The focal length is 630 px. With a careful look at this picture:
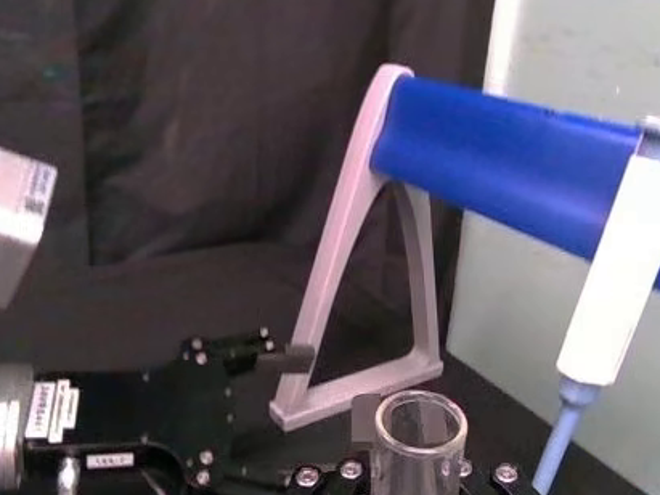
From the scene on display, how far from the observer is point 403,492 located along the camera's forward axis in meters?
0.130

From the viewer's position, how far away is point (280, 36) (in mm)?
731

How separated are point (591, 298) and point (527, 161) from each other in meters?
0.098

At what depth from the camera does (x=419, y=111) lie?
42.0cm

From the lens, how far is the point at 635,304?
0.276 m

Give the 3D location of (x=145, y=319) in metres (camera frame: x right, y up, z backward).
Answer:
(-0.187, -0.072, -0.654)

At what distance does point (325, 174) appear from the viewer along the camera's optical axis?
2.751 feet

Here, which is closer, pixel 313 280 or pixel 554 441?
pixel 554 441

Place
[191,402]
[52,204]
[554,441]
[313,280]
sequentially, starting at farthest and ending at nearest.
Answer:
[52,204] → [313,280] → [191,402] → [554,441]

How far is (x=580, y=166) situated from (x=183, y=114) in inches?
20.08

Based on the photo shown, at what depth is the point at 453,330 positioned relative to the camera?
3.560ft

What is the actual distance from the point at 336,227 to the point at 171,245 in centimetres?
37.4

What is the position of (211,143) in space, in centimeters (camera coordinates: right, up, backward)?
(-14.1, 12.4, -75.2)

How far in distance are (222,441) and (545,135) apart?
0.234 meters

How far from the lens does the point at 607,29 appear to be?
73.3 cm

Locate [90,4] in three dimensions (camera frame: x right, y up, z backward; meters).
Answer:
(-0.241, 0.246, -0.629)

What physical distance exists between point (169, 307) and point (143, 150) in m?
0.183

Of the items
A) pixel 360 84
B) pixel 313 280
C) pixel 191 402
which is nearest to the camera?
pixel 191 402

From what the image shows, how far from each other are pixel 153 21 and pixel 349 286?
0.367 metres

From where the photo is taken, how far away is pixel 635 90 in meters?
0.720

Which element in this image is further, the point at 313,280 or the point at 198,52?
the point at 198,52

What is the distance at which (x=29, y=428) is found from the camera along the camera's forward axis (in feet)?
0.992
